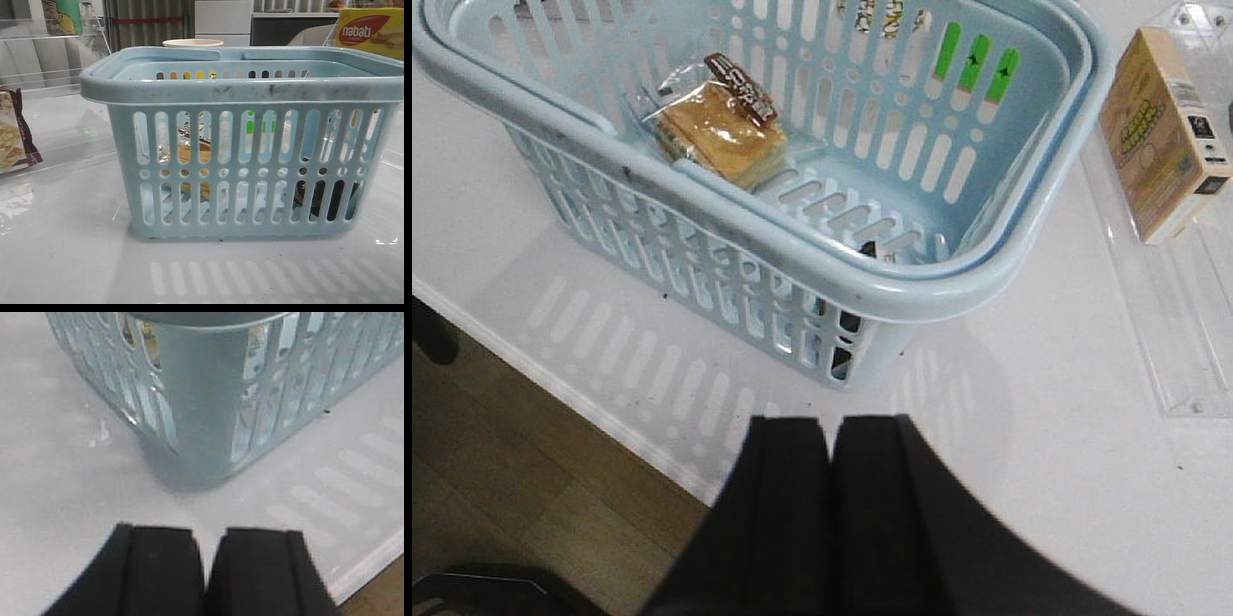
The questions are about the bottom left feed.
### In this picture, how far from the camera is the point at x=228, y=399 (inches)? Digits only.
13.5

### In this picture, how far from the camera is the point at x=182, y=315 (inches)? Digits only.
10.1

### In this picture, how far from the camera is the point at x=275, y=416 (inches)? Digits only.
16.2

